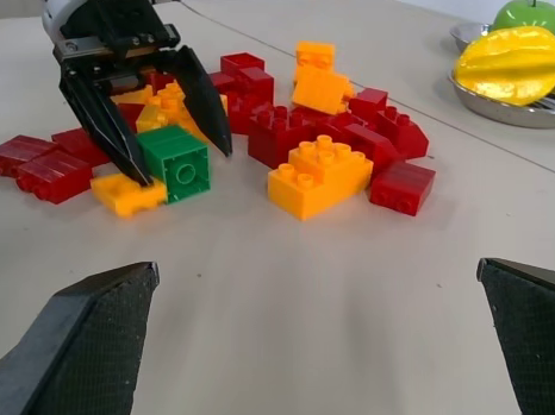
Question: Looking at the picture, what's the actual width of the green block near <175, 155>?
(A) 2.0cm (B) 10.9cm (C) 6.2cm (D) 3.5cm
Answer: (D)

